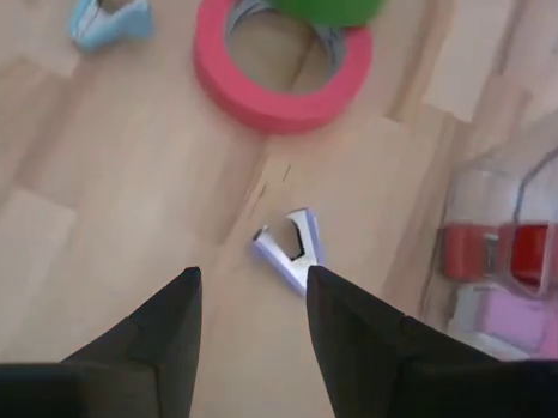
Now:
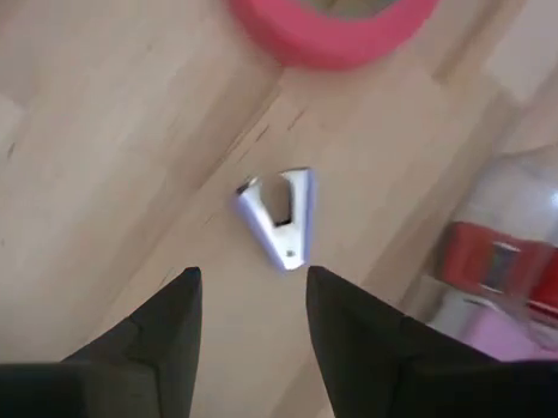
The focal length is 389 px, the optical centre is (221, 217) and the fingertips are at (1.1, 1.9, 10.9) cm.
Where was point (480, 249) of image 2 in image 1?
[472, 243]
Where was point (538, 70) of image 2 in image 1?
[470, 92]
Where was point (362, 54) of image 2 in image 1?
[324, 114]
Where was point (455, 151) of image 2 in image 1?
[425, 169]
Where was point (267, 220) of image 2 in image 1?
[283, 256]
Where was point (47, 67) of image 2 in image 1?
[88, 176]
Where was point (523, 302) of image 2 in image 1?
[512, 276]
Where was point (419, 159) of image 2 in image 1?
[398, 182]
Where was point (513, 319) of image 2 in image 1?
[514, 293]
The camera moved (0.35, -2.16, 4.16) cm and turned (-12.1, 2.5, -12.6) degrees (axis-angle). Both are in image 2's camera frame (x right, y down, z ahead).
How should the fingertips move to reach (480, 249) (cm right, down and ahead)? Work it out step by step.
Same point in image 1: (472, 243)
Lens distortion: small
With the camera's turn undone = (472, 243) rotated by (12.1, -2.5, 12.6) degrees = (445, 212)
Parallax in y = 212 - 249 = -37 px
Pixels from centre = 212 - 217 = -5 px
Depth = (focal length × move down - pixels from centre × move ahead) / parallax = (389 × (-2.16) - (-5) × 4.16) / (-37) = (-840.24 - (-20.8)) / (-37) = -819.44 / (-37) = 22.1 cm
Right of the camera ≈ 14.9 cm
Down from the camera ≈ 1.9 cm
Offset = (right, down, depth) - fingertips = (14.9, 1.9, 22.1) - (1.1, 1.9, 10.9) = (13.8, 0.0, 11.2) cm
Between the fingers? no
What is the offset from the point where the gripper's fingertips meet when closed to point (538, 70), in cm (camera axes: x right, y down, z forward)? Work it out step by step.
Same point in image 1: (470, 92)
Lens distortion: small
With the camera's turn undone = (470, 92) rotated by (12.1, -2.5, 12.6) degrees = (496, 61)
Parallax in x = 496 - 538 = -42 px
Pixels from centre = 496 - 221 = 275 px
Depth = (focal length × move right - pixels from centre × move ahead) / parallax = (389 × 0.35 - 275 × 4.16) / (-42) = (136.15 - 1144) / (-42) = -1007.85 / (-42) = 24.0 cm
Right of the camera ≈ 19.8 cm
Down from the camera ≈ -9.2 cm
Offset = (right, down, depth) - fingertips = (19.8, -9.2, 24.0) - (1.1, 1.9, 10.9) = (18.7, -11.1, 13.1) cm
Between the fingers? no
